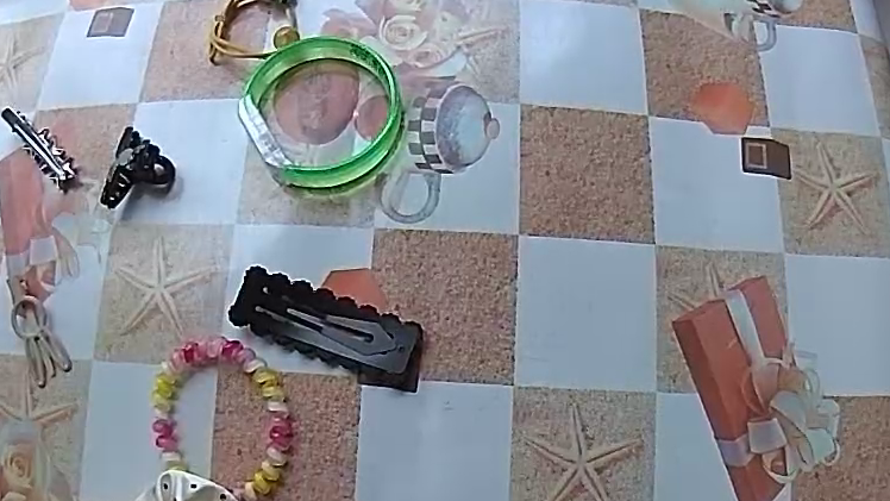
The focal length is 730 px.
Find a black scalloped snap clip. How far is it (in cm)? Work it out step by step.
Position in the image: (290, 312)
Opposite edges: (237, 295), (418, 363)
Size in pixels = √((418 - 237)² + (363 - 295)²) = 193 px
Physical size ≈ 8.4 cm
Distance = focal length × physical size / size in pixels = 730 × 8.4 / 193 = 31.8 cm
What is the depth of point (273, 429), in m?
0.303
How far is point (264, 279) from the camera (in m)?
0.312
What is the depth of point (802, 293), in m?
0.310
